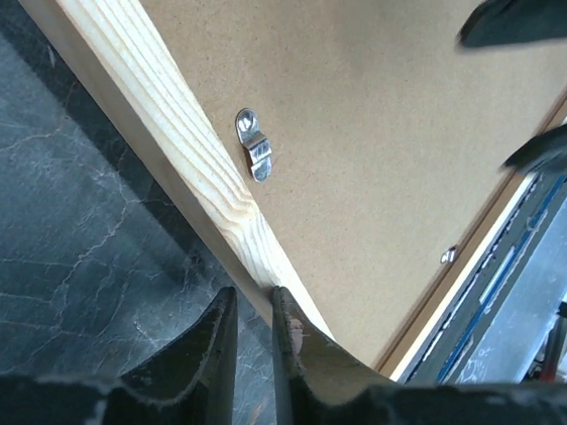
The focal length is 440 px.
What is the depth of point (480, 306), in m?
0.42
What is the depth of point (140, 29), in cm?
8.6
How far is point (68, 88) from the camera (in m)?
0.10
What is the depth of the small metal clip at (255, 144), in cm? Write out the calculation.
Actual size ≈ 2.3 cm
Edges: (243, 108), (266, 178)
Size in pixels = √((266 - 243)² + (178 - 108)²) = 74 px
Depth = focal length · actual size / size in pixels = 440 · 2.3 / 74 = 13.7 cm
